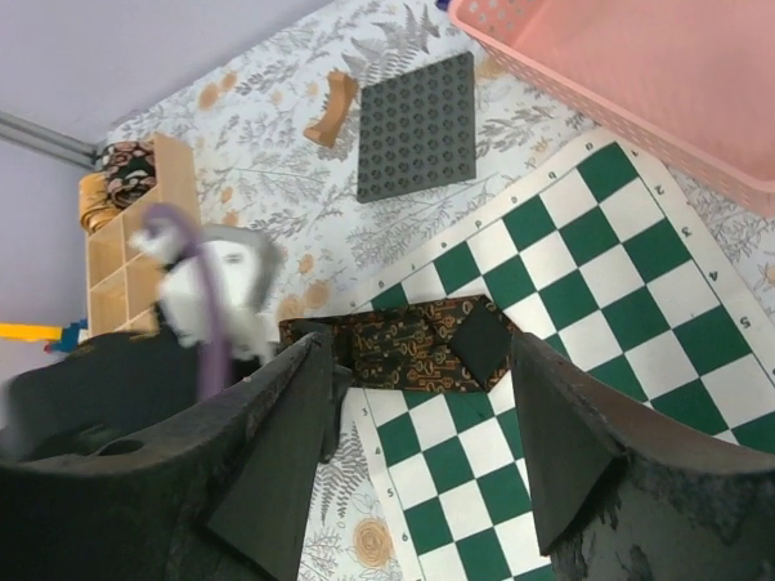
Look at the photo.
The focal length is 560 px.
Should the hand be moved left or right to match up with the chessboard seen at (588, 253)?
right
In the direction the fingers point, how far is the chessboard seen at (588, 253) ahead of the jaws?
212mm
